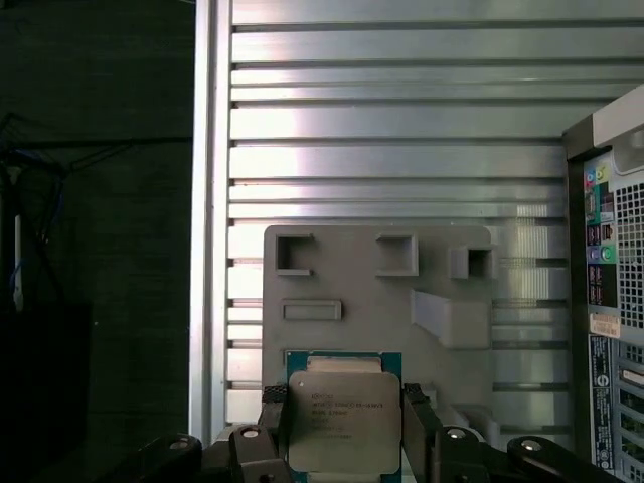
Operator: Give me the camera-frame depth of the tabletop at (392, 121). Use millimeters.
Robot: 397
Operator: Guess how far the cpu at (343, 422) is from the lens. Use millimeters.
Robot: 150
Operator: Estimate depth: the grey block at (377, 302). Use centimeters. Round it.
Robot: 38
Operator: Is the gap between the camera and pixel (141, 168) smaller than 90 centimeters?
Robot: No.
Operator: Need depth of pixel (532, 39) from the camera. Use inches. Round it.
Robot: 16
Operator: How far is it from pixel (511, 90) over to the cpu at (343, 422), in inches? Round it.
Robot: 15
